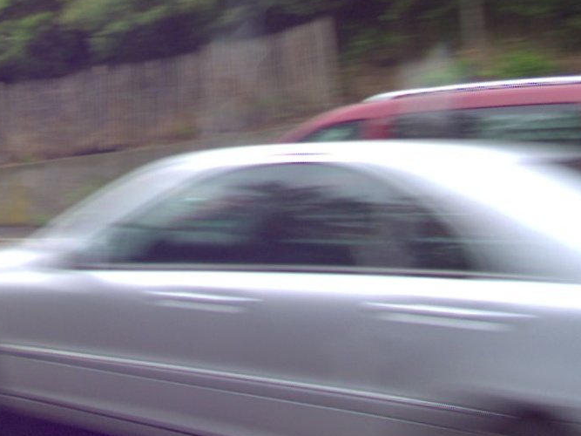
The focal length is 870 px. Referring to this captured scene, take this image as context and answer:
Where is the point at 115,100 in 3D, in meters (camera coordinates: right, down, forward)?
(-3.54, -2.32, 17.55)

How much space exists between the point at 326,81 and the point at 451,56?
191cm

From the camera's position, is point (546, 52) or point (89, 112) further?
point (89, 112)

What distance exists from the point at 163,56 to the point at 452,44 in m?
4.85

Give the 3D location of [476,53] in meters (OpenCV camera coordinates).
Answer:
(2.56, -2.32, 13.47)

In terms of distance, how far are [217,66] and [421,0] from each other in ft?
11.1

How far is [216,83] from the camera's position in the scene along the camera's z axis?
14.8 m

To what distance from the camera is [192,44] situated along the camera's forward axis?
15.4m

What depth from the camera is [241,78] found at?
47.9 feet

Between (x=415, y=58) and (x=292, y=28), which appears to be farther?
(x=292, y=28)

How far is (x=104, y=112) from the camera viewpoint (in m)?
15.2

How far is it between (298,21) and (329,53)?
8.10 feet

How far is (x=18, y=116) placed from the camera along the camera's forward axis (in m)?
15.4

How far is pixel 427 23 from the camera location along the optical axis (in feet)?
48.5

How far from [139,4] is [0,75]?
20.1 ft

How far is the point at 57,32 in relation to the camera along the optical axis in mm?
18651

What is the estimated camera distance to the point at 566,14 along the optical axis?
14.1 metres

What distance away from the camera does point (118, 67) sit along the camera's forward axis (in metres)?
18.6

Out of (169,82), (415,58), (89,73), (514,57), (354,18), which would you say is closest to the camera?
(514,57)

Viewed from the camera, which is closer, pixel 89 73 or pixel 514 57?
pixel 514 57

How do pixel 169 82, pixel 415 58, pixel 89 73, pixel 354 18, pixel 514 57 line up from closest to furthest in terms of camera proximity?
pixel 514 57
pixel 415 58
pixel 169 82
pixel 354 18
pixel 89 73

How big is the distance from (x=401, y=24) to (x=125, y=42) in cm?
476

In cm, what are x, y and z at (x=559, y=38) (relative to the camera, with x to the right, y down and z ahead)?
(361, -246, 1337)
